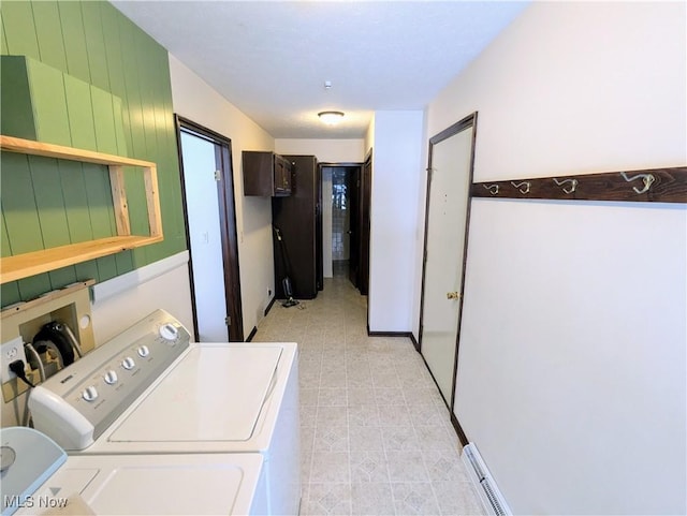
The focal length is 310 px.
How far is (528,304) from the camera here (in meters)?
1.30

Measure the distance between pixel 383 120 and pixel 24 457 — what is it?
313 centimetres

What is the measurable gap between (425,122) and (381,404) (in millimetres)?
2491

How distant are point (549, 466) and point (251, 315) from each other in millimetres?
2875

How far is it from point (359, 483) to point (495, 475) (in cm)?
71

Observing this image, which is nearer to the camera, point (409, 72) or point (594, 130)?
point (594, 130)

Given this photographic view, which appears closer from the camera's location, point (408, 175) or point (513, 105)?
point (513, 105)

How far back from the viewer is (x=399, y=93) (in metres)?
2.46

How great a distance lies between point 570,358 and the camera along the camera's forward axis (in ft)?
3.49

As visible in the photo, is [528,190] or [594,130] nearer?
[594,130]

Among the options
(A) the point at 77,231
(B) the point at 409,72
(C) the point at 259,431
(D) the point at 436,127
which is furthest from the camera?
(D) the point at 436,127

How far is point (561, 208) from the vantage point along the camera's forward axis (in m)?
1.11

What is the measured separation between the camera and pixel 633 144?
851 mm

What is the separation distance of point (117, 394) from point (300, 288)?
12.1ft

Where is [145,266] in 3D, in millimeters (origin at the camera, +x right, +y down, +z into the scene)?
(-976, 42, 1529)

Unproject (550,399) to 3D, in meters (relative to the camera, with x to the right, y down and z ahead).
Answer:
(0.78, 0.53, 1.17)

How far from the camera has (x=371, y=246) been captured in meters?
3.27

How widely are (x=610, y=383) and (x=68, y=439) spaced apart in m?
1.57

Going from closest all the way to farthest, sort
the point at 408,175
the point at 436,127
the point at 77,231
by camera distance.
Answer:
1. the point at 77,231
2. the point at 436,127
3. the point at 408,175

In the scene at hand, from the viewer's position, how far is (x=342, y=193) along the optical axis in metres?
6.39

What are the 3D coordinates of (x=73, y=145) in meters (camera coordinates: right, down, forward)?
(-0.82, -0.34, 0.94)

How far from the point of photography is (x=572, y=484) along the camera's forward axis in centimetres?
106

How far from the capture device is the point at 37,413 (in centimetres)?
87
